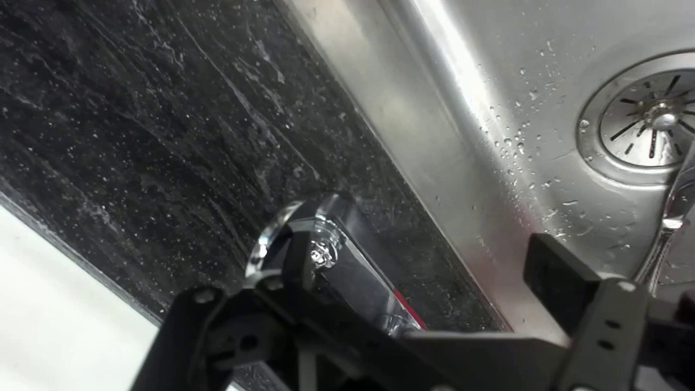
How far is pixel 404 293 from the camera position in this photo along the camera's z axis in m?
0.295

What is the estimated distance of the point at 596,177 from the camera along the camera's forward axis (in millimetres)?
338

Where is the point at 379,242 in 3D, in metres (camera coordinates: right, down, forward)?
(0.022, 0.031, 0.271)

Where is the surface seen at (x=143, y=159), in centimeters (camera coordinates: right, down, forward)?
(-12.8, -2.4, 25.1)

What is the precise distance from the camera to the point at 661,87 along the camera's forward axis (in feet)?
0.924

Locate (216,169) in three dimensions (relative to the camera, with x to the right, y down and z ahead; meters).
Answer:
(-0.093, -0.020, 0.284)

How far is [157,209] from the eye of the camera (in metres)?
0.249

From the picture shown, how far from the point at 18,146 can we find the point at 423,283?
0.252 meters

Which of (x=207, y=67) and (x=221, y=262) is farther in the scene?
(x=221, y=262)

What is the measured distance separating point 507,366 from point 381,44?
22.2 centimetres

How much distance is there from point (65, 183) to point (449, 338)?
0.713 feet

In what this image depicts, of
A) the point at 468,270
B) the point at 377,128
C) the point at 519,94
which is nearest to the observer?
the point at 377,128

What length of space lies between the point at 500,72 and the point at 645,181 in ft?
0.503

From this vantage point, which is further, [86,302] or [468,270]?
[468,270]

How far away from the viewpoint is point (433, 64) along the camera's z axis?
0.974ft

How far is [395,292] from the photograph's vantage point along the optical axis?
28.9 cm

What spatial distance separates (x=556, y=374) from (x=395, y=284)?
218 mm

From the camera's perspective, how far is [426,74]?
0.973ft

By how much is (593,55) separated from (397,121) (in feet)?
0.512

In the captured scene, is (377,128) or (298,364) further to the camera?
(377,128)

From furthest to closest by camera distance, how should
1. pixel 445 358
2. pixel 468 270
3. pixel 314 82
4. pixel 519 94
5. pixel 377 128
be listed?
pixel 519 94 → pixel 468 270 → pixel 377 128 → pixel 314 82 → pixel 445 358

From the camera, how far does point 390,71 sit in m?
0.260

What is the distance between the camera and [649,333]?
113 millimetres
